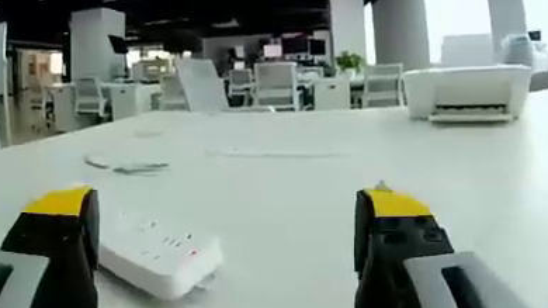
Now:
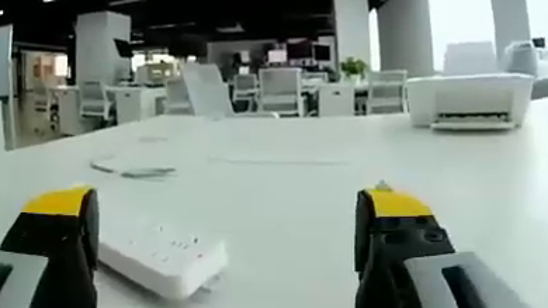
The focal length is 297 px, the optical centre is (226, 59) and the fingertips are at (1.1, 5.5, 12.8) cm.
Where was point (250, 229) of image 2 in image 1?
[246, 225]
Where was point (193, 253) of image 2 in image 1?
[186, 251]
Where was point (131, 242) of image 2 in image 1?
[123, 240]
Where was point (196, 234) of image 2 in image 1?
[189, 230]
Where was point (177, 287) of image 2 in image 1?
[170, 286]
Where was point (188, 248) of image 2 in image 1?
[181, 245]
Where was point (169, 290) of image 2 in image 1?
[161, 289]
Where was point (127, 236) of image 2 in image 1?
[119, 234]
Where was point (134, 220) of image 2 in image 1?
[126, 217]
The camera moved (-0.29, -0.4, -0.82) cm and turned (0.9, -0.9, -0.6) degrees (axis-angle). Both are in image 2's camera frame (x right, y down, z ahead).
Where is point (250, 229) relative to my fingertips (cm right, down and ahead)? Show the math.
In image 1: (246, 225)
Lens distortion: too large to triangulate
Depth by eye ≈ 30.1 cm
Right of the camera ≈ 2.8 cm
Down from the camera ≈ 19.6 cm
Offset = (right, down, depth) − fingertips = (2.8, 19.6, 30.1) − (1.1, 5.5, 12.8) = (1.7, 14.1, 17.3) cm
Between the fingers? no
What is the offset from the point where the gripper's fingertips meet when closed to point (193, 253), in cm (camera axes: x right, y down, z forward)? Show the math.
In image 1: (186, 251)
Lens distortion: too large to triangulate
Depth by eye ≈ 19.8 cm
Right of the camera ≈ -2.6 cm
Down from the camera ≈ 15.4 cm
Offset = (right, down, depth) − fingertips = (-2.6, 15.4, 19.8) − (1.1, 5.5, 12.8) = (-3.7, 9.9, 7.0) cm
Between the fingers? no
